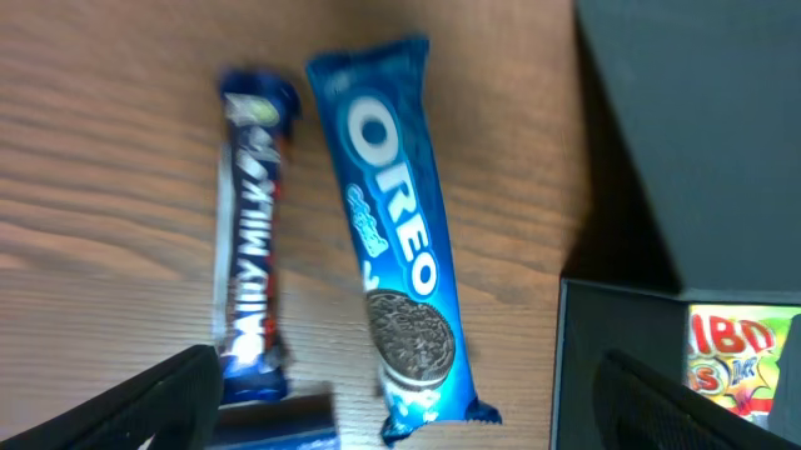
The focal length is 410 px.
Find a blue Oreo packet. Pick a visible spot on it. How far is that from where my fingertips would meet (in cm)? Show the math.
Where the fingertips would meet: at (399, 369), depth: about 9.5 cm
Blue Oreo packet: at (368, 81), depth: about 17.2 cm
Ahead = object depth - fingertip depth = 17.2 - 9.5 = 7.7 cm
Right of the fingertips: about -1.4 cm
Down from the fingertips: about -9.5 cm
Total distance = sqrt(ahead^2 + right^2 + down^2) = sqrt(7.7^2 + (-1.4)^2 + (-9.5)^2) = 12.3 cm
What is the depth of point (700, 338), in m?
0.229
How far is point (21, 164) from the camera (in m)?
0.173
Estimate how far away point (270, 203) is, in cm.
17.0
